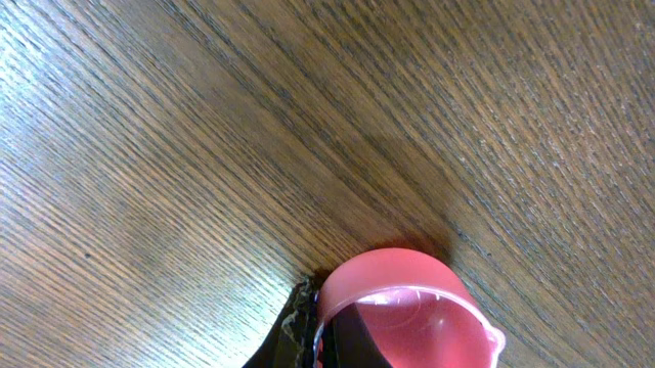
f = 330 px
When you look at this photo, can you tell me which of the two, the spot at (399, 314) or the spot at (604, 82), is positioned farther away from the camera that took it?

spot at (399, 314)

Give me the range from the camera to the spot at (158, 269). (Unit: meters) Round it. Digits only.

0.10

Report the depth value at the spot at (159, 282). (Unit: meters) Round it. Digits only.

0.10

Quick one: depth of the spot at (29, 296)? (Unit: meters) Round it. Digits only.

0.10

